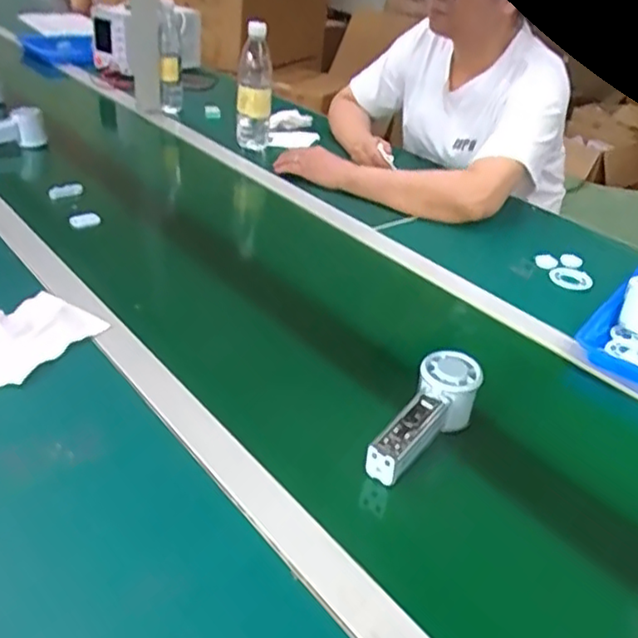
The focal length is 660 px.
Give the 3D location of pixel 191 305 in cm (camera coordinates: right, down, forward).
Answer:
(-29.9, -3.2, 154.8)

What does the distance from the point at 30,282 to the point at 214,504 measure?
2.390ft

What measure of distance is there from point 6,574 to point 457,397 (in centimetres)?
39.8

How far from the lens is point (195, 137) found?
5.102 ft

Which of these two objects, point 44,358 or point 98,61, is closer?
point 44,358

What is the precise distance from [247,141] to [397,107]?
13.34 inches

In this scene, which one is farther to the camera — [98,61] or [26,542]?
[98,61]

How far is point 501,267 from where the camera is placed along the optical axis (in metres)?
0.988

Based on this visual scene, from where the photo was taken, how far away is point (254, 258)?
4.905 ft

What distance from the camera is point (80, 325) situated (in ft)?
2.358

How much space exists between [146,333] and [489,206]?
861mm

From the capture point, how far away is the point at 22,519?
49.6 cm

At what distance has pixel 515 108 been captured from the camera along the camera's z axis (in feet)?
3.798

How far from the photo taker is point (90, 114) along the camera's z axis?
2.251 m

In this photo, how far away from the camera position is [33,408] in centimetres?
60.2

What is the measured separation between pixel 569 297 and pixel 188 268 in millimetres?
934

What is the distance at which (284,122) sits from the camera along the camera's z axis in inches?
58.18

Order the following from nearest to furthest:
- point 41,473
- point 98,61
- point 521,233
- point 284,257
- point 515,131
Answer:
point 41,473, point 521,233, point 515,131, point 284,257, point 98,61

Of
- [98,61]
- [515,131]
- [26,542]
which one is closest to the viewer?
[26,542]

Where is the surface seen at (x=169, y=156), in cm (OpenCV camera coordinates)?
(-35.1, -38.3, 155.6)

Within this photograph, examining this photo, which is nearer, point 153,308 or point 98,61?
point 153,308

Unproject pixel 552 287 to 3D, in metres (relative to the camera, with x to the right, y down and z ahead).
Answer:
(0.335, -0.046, 0.946)

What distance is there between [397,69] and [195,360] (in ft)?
2.548
